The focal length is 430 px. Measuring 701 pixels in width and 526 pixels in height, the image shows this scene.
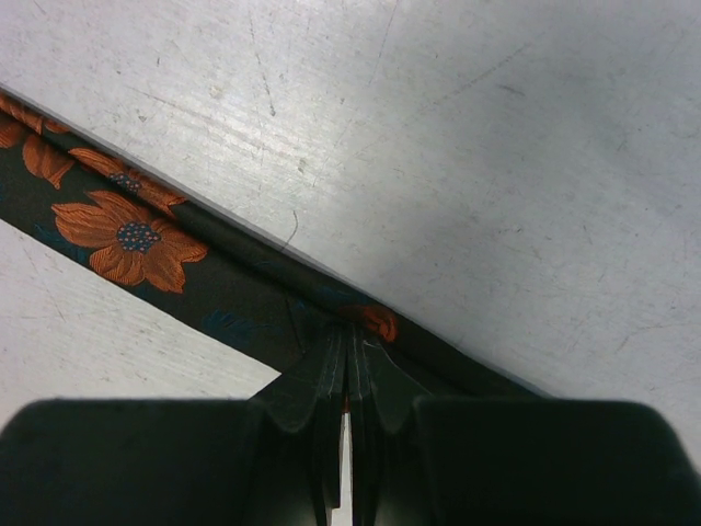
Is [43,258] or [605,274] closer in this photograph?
[605,274]

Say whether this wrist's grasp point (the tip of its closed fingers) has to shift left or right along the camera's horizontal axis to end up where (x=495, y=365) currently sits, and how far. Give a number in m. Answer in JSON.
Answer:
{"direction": "right", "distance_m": 0.055}

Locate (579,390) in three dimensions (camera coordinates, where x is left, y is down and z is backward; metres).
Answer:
(-0.082, 0.046, -0.151)

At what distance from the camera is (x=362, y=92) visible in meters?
0.115

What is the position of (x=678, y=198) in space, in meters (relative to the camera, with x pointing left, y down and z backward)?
(-0.090, -0.017, -0.116)

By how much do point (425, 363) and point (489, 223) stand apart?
53mm

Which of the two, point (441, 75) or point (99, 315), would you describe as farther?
point (99, 315)

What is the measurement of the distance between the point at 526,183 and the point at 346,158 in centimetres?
5.1

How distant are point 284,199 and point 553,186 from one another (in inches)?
3.07

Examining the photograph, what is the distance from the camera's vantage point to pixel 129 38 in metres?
0.116

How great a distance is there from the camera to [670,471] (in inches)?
1.12

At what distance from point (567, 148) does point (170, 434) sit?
0.118 meters

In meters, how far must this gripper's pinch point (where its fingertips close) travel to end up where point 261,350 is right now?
0.031

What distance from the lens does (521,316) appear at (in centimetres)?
14.0

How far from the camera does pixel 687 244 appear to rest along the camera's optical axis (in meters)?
0.122

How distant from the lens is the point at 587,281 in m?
0.131

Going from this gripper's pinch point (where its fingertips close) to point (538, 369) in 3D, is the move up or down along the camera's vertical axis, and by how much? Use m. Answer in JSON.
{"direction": "down", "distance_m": 0.019}

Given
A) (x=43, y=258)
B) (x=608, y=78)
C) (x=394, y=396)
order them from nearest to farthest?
(x=394, y=396) < (x=608, y=78) < (x=43, y=258)

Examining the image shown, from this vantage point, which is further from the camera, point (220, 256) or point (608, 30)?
point (220, 256)

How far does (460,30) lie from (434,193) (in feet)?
0.139

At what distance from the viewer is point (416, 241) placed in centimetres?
13.3

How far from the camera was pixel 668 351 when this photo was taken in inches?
5.46

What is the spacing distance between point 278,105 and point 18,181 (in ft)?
0.290

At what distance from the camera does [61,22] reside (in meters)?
0.117

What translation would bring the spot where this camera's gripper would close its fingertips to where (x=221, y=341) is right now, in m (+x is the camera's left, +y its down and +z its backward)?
(0.042, 0.010, -0.004)

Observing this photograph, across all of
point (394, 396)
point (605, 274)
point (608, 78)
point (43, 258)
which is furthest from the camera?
point (43, 258)

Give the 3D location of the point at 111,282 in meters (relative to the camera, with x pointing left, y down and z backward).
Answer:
(0.081, 0.007, -0.147)
